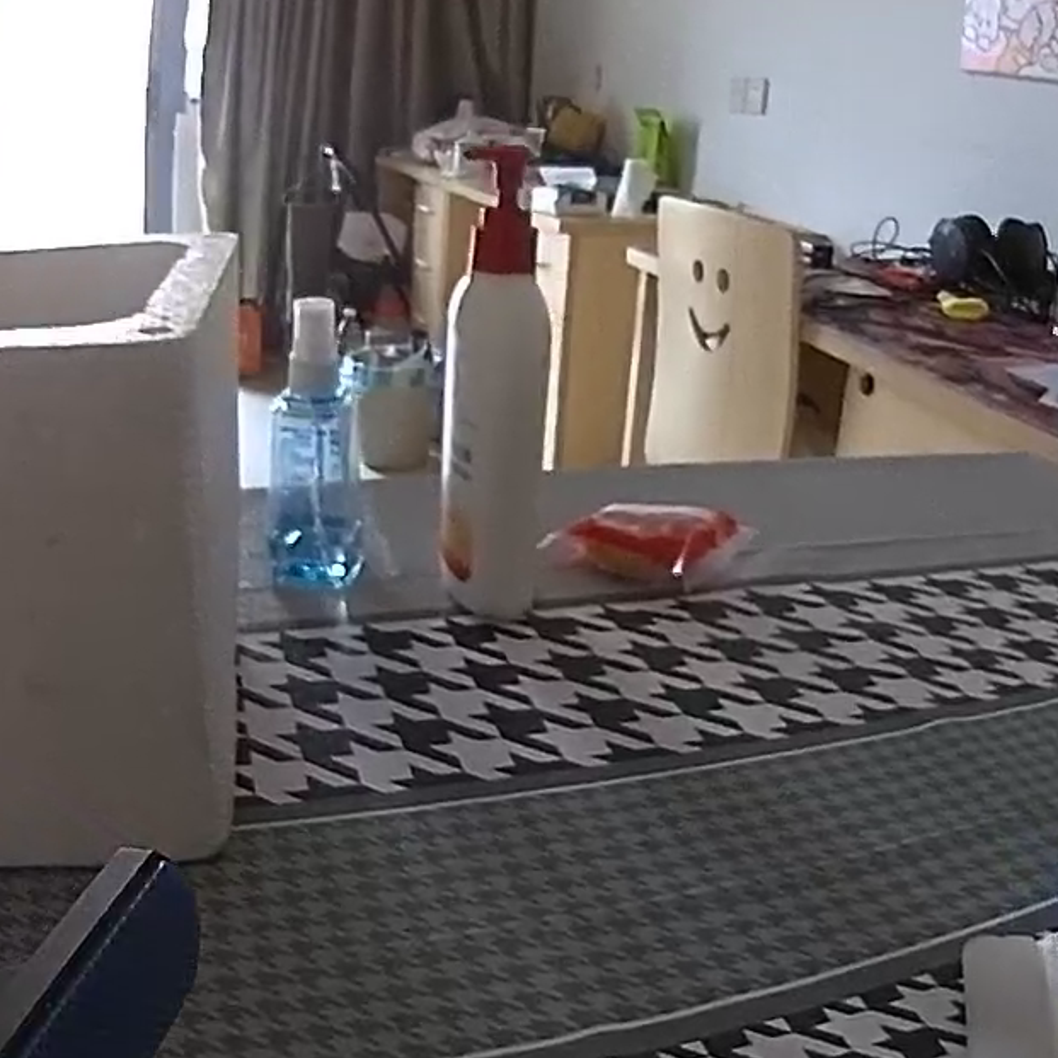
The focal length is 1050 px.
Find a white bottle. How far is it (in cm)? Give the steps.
Position in the image: (501, 336)
Endpoints: (486, 615), (508, 149)
Apparent span = sqrt((508 - 486)**2 + (615 - 149)**2) = 467 px
Physical span ~ 19.5 cm
Depth = focal length * physical span / apparent span = 1050 * 19.5 / 467 = 43.8 cm
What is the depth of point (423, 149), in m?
3.03
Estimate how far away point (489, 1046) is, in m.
0.24
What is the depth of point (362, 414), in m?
2.63
